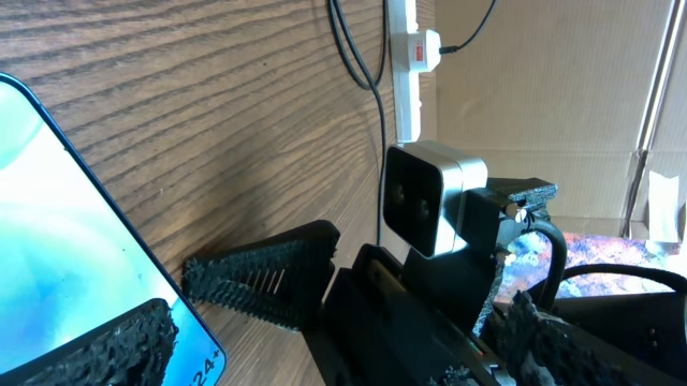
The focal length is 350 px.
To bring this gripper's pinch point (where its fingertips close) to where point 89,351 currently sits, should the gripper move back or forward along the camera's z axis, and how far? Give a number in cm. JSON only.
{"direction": "back", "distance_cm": 2.8}

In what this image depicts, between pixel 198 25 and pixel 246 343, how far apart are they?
176mm

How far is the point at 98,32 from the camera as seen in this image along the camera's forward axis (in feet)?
0.397

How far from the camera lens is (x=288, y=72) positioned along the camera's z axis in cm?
23.4

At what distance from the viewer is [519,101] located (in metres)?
0.782

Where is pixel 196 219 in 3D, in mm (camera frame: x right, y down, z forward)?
(-71, 12, 168)

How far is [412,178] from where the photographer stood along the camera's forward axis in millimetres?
144

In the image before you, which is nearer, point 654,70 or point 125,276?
point 125,276

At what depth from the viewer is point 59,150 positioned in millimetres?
105

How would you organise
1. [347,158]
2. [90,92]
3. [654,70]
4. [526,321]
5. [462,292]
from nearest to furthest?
1. [526,321]
2. [90,92]
3. [462,292]
4. [347,158]
5. [654,70]

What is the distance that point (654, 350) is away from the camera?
5.35 inches

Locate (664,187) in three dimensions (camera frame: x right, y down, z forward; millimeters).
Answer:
(695, -15, 747)

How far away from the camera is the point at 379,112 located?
397 mm

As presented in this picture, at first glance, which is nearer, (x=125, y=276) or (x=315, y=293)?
(x=125, y=276)

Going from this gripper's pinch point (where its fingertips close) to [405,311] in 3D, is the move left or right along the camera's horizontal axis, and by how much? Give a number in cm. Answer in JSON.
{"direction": "right", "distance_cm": 2.6}

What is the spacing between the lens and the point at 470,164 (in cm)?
13.2

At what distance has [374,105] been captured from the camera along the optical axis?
0.401m

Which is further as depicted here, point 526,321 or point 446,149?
point 446,149

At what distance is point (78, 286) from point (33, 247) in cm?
1.9

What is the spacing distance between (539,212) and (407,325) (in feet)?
0.231

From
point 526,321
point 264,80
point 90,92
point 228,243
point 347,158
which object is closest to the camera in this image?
point 526,321

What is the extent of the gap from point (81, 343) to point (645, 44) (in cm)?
92.7

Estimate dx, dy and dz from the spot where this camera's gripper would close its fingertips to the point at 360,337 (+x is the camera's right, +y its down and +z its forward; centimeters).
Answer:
(0.9, 3.6, 7.5)

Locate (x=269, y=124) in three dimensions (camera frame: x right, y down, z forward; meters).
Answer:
(-0.047, -0.044, 0.219)

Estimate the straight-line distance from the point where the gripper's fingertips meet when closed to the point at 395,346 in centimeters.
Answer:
6.0

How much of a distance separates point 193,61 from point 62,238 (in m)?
0.094
